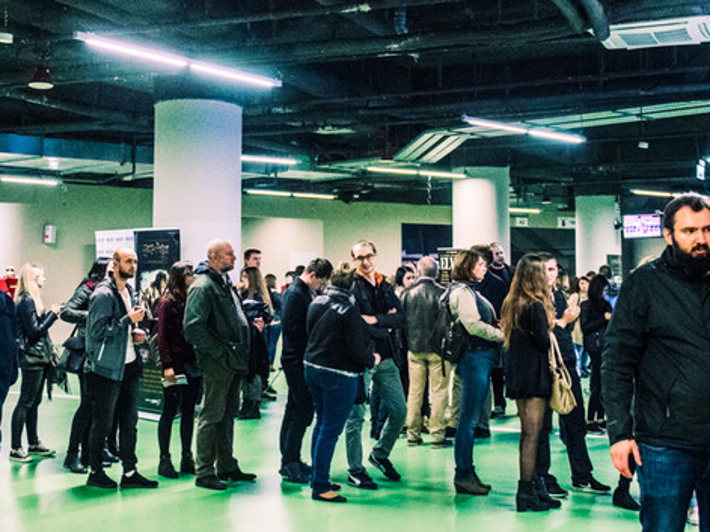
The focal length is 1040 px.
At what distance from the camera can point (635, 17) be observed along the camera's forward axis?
9199 millimetres

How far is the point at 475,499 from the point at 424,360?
2244 mm

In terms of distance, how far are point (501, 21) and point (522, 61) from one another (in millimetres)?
3977

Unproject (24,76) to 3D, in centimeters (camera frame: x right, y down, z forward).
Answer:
(-368, -211, 1132)

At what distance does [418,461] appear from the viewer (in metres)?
8.23

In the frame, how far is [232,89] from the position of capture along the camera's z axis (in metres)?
12.4

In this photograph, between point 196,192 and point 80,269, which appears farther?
point 80,269

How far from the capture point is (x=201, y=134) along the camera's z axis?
40.0 ft

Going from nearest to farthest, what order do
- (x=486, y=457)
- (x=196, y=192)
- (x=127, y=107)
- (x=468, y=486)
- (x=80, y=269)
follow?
1. (x=468, y=486)
2. (x=486, y=457)
3. (x=196, y=192)
4. (x=127, y=107)
5. (x=80, y=269)

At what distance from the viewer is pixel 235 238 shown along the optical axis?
41.7ft

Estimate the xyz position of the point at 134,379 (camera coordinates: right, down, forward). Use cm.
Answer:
(-151, 77, 718)

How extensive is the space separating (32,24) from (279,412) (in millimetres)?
4961

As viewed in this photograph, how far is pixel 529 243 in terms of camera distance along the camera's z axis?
105 feet

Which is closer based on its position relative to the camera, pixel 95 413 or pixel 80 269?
pixel 95 413

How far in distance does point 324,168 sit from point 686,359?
632 inches

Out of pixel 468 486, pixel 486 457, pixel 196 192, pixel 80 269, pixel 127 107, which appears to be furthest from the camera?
pixel 80 269

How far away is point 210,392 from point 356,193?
19951 millimetres

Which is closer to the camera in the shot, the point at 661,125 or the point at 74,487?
the point at 74,487

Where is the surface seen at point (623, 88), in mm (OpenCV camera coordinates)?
(3246, -2164, 12753)

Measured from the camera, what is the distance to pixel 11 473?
24.4 ft

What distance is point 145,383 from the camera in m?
10.2

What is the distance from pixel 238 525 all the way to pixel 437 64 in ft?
28.4

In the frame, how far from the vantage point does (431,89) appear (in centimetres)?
1351
